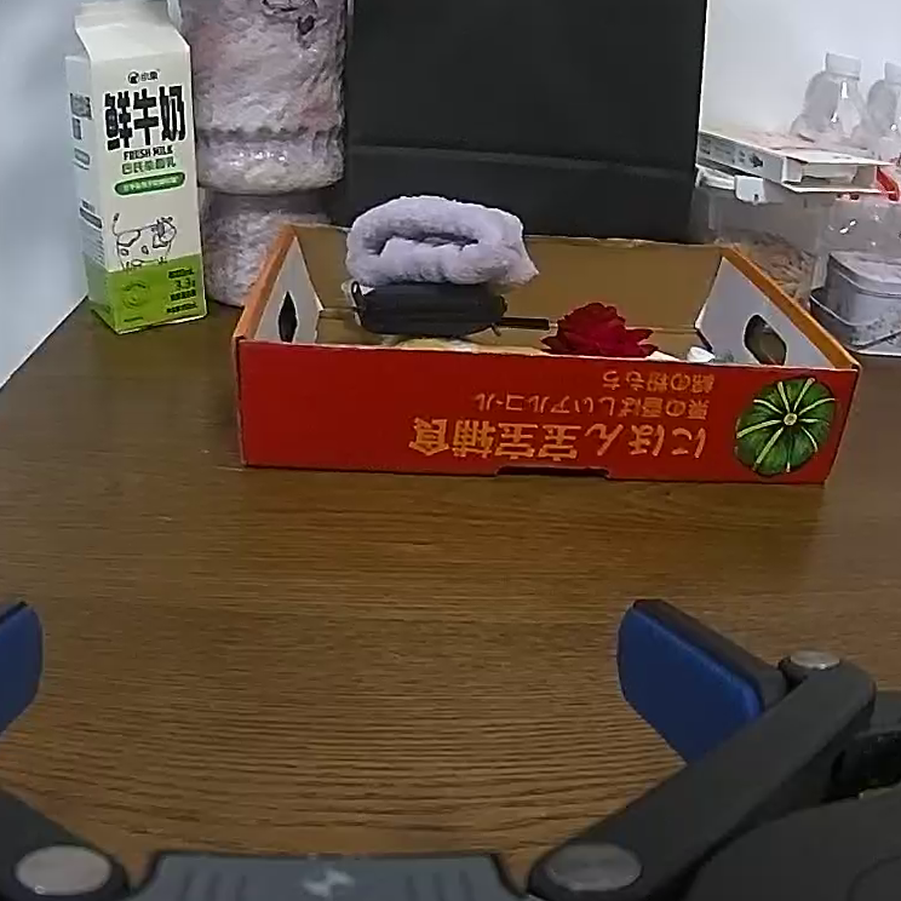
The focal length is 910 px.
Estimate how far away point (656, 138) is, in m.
0.59
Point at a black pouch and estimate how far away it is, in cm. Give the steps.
Pixel: (426, 306)
Opposite edges: (353, 308), (505, 312)
Size in pixels = sqrt((505 - 353)^2 + (312 - 308)^2) = 152 px
Real size ≈ 7.8 cm
Depth = focal length * real size / size in pixels = 910 * 7.8 / 152 = 46.7 cm
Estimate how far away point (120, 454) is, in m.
0.47
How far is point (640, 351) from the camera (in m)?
0.47
